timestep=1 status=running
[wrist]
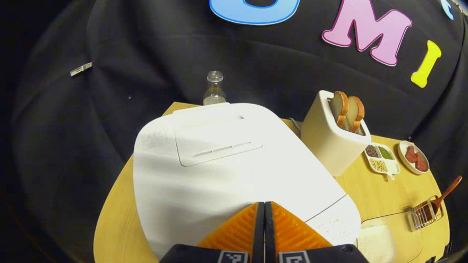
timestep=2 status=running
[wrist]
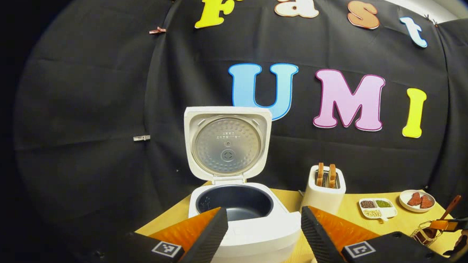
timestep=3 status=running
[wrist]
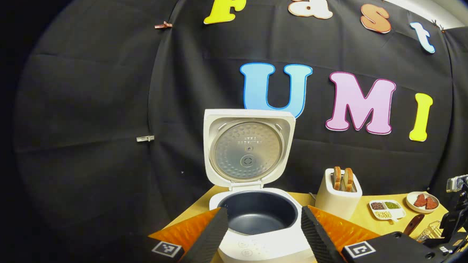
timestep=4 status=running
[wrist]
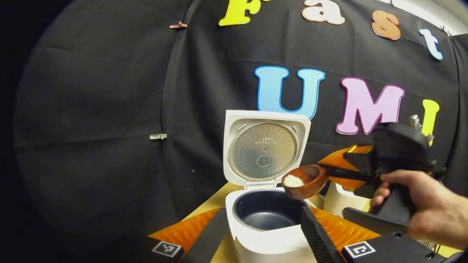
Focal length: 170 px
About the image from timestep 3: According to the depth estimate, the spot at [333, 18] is 0.557 m from the camera.
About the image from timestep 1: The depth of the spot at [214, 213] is 0.147 m.
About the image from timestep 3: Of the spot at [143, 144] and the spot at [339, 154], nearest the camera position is the spot at [339, 154].
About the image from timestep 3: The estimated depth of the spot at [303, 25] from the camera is 0.615 m.
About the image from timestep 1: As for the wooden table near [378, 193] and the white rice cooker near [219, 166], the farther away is the wooden table.
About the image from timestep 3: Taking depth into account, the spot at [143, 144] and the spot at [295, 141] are 0.795 m apart.
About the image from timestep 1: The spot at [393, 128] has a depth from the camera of 0.561 m.
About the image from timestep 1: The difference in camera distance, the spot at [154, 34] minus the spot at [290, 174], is 0.267 m.
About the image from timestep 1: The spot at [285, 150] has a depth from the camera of 0.210 m.
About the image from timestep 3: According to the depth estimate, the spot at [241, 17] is 0.686 m from the camera.
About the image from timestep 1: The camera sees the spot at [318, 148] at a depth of 0.357 m.
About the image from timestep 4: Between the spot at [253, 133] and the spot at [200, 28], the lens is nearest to the spot at [253, 133].
